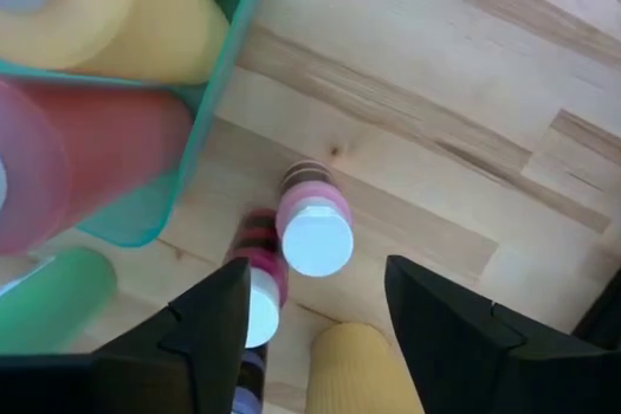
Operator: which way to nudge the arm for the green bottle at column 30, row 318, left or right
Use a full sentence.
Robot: To bring the tool in line with the green bottle at column 30, row 318, nudge it left.
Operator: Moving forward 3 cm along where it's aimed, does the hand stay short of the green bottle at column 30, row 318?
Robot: Yes
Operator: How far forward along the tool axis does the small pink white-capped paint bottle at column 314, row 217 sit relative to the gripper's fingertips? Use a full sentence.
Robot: The along-axis distance from the fingertips to the small pink white-capped paint bottle at column 314, row 217 works out to 3.4 cm.
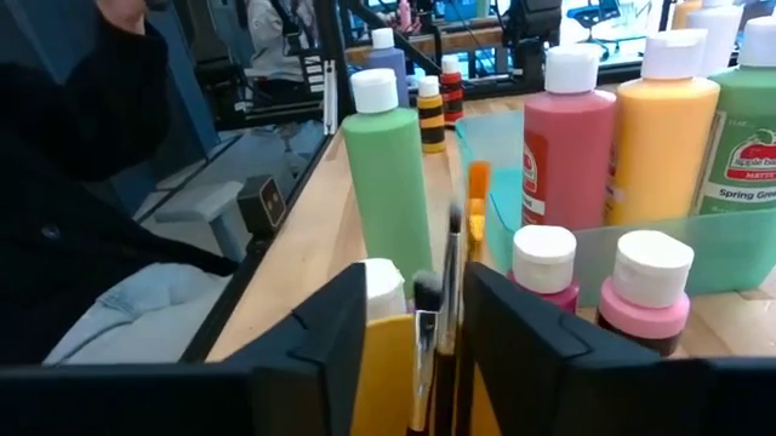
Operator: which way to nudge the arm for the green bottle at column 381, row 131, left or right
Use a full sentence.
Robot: To bring the tool in line with the green bottle at column 381, row 131, nudge it left.
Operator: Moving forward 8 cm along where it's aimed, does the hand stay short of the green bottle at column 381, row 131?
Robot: Yes
